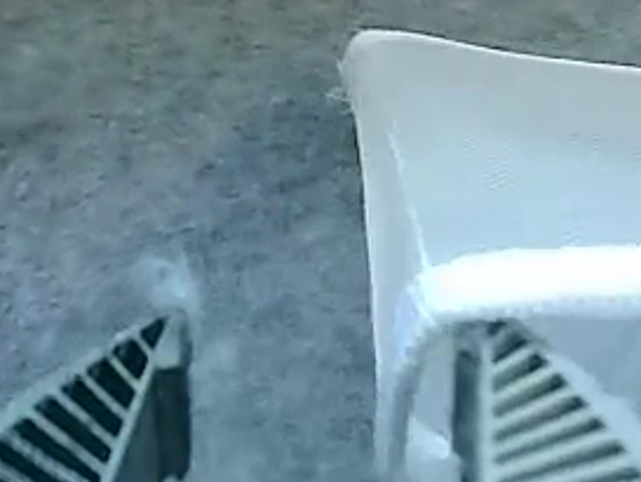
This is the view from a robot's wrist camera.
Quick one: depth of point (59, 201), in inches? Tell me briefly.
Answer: Approximately 12.2 in.
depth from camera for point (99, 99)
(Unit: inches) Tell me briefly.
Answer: That's 13.4 in.
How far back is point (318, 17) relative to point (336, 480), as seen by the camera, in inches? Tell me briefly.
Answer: Point (318, 17) sits 4.6 in further back.
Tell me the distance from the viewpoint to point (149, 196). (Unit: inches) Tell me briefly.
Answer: I'd say 12.3 in.
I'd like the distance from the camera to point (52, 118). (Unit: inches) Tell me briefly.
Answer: 13.2 in or so.
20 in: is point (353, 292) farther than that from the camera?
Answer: No.
